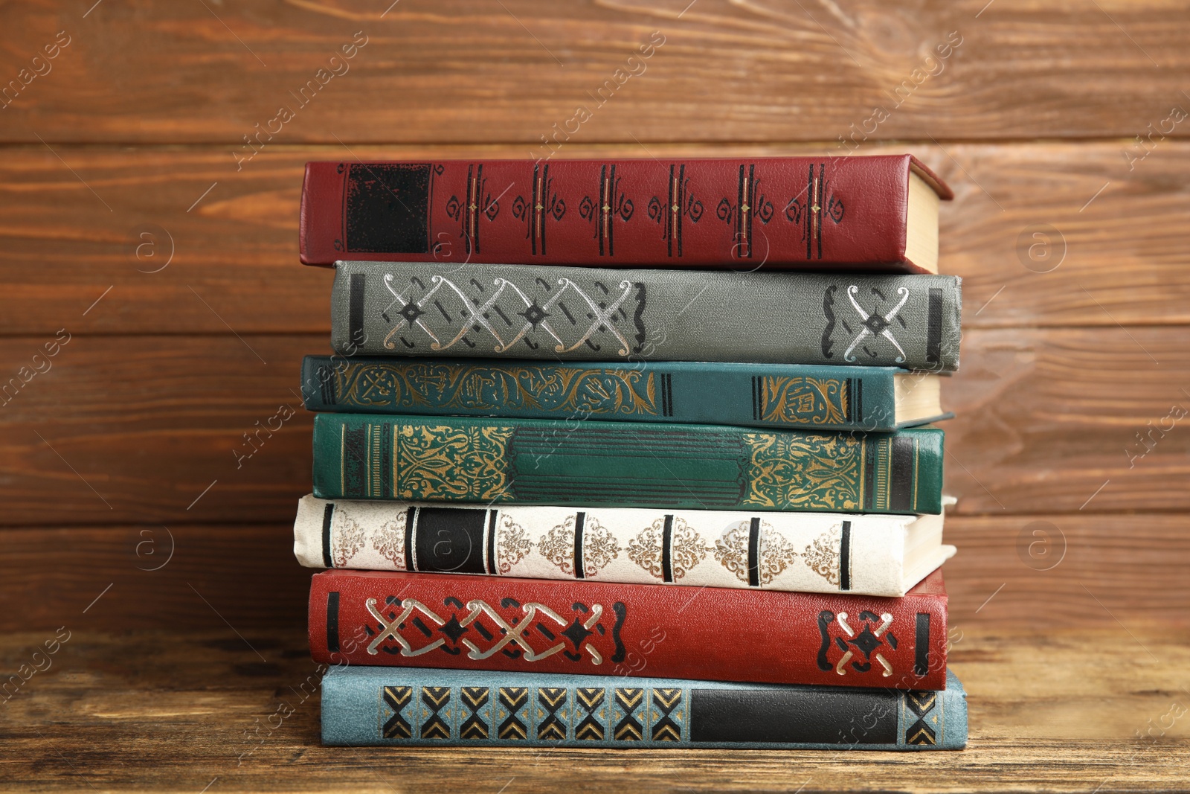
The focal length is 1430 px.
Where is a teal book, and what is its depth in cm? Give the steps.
Location: (626, 389)
Edges: (303, 385), (936, 399)
Apparent span = sqrt((936 - 303)^2 + (399 - 385)^2) = 633 px
Physical span ≈ 20.6 cm
Distance = focal length * physical span / apparent span = 1430 * 20.6 / 633 = 46.5 cm
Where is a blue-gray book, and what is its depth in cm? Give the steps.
Location: (628, 710)
Edges: (323, 705), (965, 719)
Apparent span = sqrt((965 - 323)^2 + (719 - 705)^2) = 642 px
Physical span ≈ 20.7 cm
Distance = focal length * physical span / apparent span = 1430 * 20.7 / 642 = 46.1 cm
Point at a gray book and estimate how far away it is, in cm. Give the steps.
Location: (645, 315)
Edges: (331, 305), (955, 324)
Apparent span = sqrt((955 - 331)^2 + (324 - 305)^2) = 624 px
Physical span ≈ 20.1 cm
Distance = focal length * physical span / apparent span = 1430 * 20.1 / 624 = 46.1 cm
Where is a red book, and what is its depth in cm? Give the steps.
Location: (628, 212)
Edges: (305, 212), (933, 212)
Apparent span = 933 - 305 = 628 px
Physical span ≈ 20.3 cm
Distance = focal length * physical span / apparent span = 1430 * 20.3 / 628 = 46.2 cm
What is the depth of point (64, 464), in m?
0.606
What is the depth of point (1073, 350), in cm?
59.3
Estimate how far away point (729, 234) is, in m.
0.455
